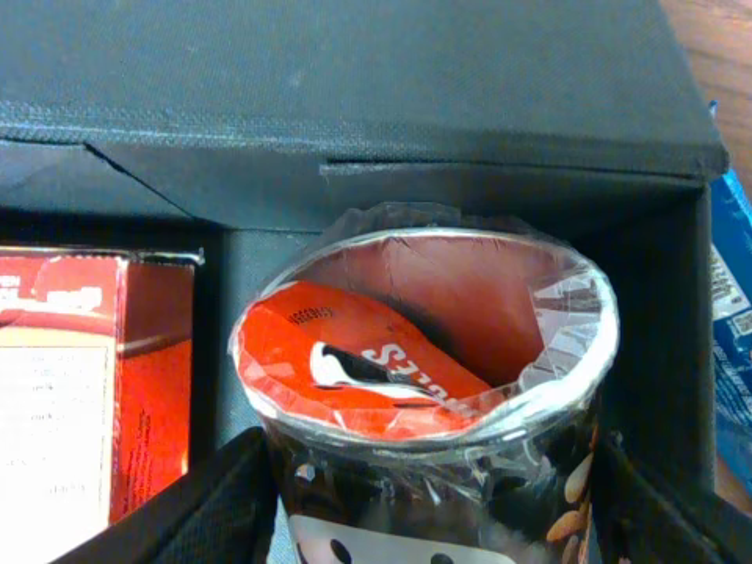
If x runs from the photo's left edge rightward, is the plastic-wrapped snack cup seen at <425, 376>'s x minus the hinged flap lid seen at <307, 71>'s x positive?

yes

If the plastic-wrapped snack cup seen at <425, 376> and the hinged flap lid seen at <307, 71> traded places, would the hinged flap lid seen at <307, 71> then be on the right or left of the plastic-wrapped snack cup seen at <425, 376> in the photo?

right

